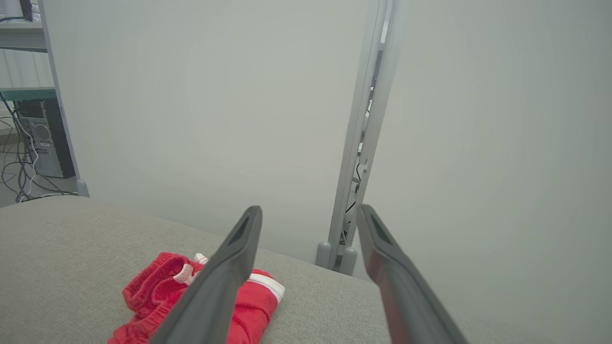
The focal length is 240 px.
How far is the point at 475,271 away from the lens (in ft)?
1.908

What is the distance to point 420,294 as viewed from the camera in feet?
0.212

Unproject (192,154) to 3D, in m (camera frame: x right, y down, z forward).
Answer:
(-0.338, -0.109, 0.699)

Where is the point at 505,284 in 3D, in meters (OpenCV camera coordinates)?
(0.497, 0.234, 0.568)

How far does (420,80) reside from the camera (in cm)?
49.2

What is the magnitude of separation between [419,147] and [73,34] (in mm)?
1028

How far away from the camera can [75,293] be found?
278 millimetres

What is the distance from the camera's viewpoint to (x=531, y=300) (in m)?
0.559

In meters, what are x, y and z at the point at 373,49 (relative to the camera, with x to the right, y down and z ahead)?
(0.145, -0.305, 0.501)

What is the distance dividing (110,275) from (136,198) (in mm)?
614

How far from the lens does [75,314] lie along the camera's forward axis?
0.829ft

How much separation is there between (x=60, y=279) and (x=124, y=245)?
0.093 metres

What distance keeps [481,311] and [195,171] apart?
0.900 m

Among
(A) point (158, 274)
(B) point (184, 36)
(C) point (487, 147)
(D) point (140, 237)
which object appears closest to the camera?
(A) point (158, 274)

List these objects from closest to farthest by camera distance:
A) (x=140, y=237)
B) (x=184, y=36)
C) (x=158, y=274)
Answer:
(x=158, y=274) → (x=140, y=237) → (x=184, y=36)

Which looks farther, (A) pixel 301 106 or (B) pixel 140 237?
(A) pixel 301 106

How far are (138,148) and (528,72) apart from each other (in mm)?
1013

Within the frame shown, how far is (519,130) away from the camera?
46.1 centimetres

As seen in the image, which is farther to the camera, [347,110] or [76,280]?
[347,110]

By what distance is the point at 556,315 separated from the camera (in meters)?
0.550

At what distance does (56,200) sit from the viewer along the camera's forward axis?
50.0cm

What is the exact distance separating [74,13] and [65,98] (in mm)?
267
